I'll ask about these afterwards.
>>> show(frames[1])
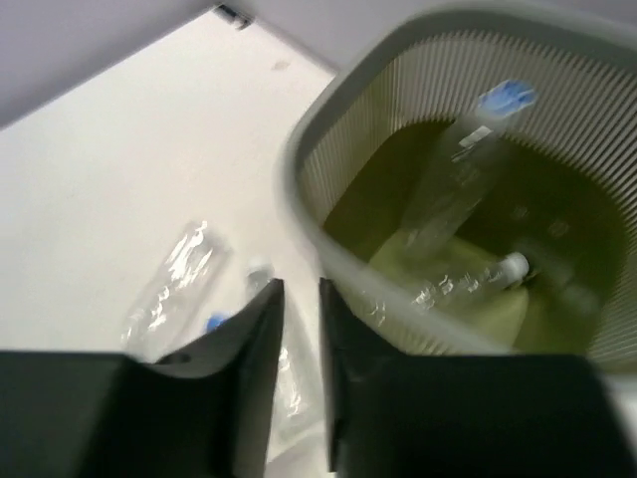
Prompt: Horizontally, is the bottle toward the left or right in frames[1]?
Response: right

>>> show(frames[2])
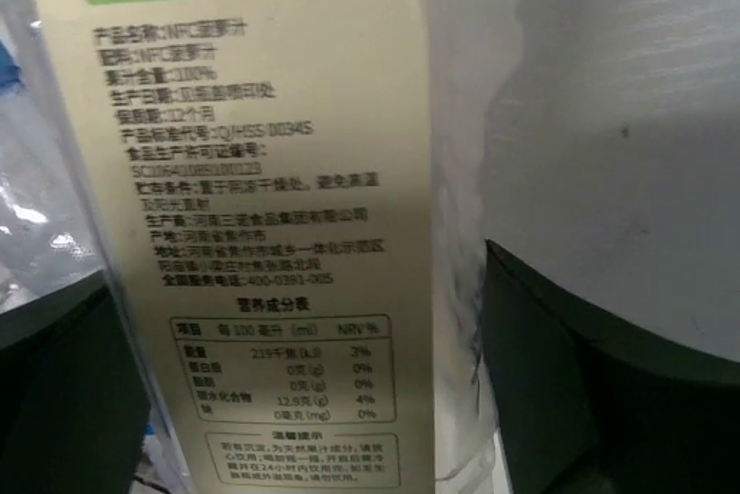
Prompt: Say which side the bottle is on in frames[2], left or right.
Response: left

